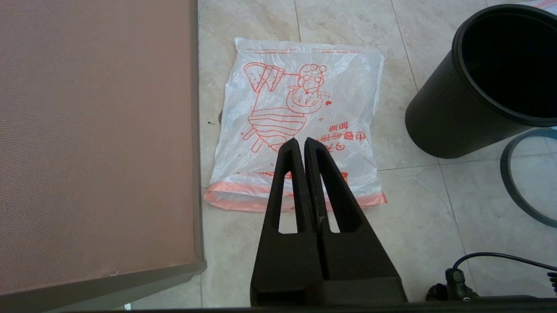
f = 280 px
closer to camera: the surface at column 51, row 248 or the surface at column 543, row 249? The surface at column 51, row 248.
Compute the depth difference, the surface at column 224, row 187 minus the surface at column 23, row 288. Roughly is fine. Say it as you would aloud. Thirty-seven centimetres.
What's the spatial distance between the surface at column 23, row 288 and the surface at column 543, row 249? Roughly is fine. Say it as you would aloud. Ninety-four centimetres.
how far is it the surface at column 236, row 241 to the surface at column 224, row 187
Roughly is fine. Say it as you would aloud. Fifteen centimetres.
Can you tell how far the surface at column 236, row 241 is from the camera? Roughly is fine. Say it as you would aloud. Sixty-five centimetres.
The surface at column 51, row 248 to the surface at column 203, row 155, how far? Roughly is fine. Say it as you would aloud. Forty-five centimetres.
The surface at column 241, row 233 — depth? Roughly is fine. Say it as you would aloud. Sixty-five centimetres.
